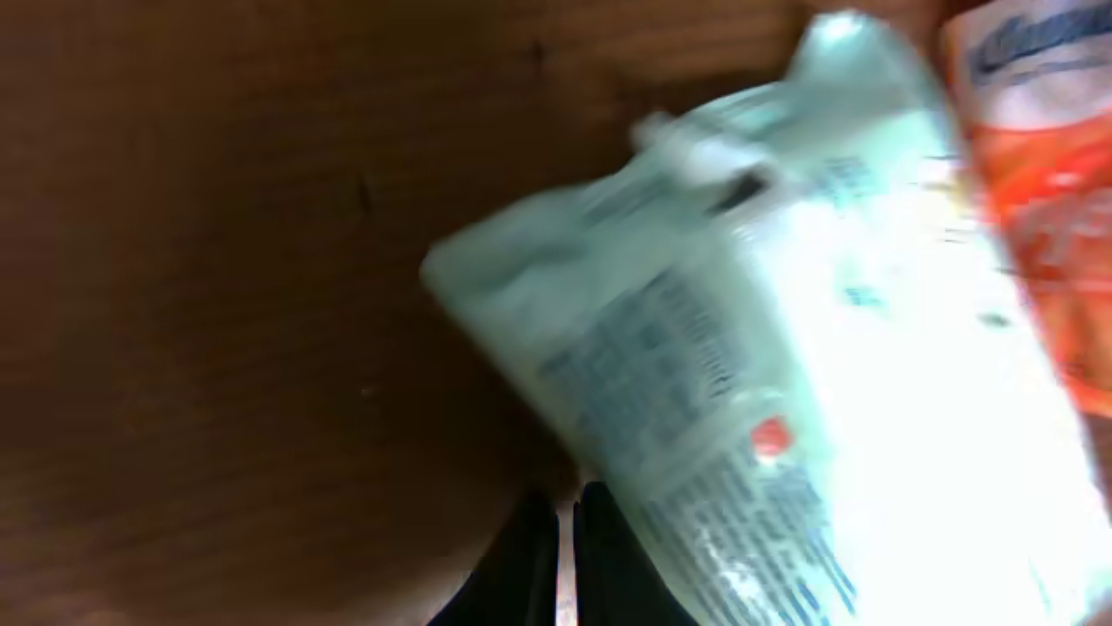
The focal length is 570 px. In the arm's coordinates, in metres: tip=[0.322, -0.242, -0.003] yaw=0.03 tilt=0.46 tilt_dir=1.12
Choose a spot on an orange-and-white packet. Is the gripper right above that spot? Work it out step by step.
Orange-and-white packet: pixel (1029, 46)
Where the gripper would land: (545, 497)
Offset right in the image: about 0.077 m
Offset up in the image: about 0.080 m
Image right, in the arm's axes = (cos(yaw), sin(yaw)) = (cos(0.03), sin(0.03)) = (1.000, 0.030)
Image up, in the arm's axes = (-sin(yaw), cos(yaw)) = (-0.030, 1.000)
Move = offset right * image right + offset up * image up = 0.077 * (1.000, 0.030) + 0.080 * (-0.030, 1.000) = (0.075, 0.082) m
Target = tip + move = (0.322, -0.242) + (0.075, 0.082) = (0.397, -0.160) m
Distance to move = sqrt(0.075^2 + 0.082^2) = 0.111 m
Lined up (within 0.02 m)? 0.111 >= 0.02, so no
